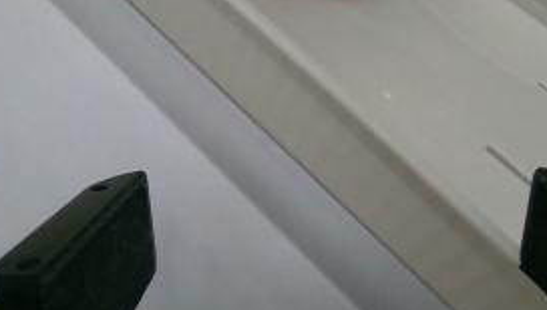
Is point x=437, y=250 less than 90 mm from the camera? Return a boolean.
False

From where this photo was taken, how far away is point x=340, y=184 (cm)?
13.9 cm.

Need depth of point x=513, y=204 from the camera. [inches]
6.5 in.

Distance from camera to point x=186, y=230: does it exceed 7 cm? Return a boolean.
True

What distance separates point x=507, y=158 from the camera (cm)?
17.6 cm.

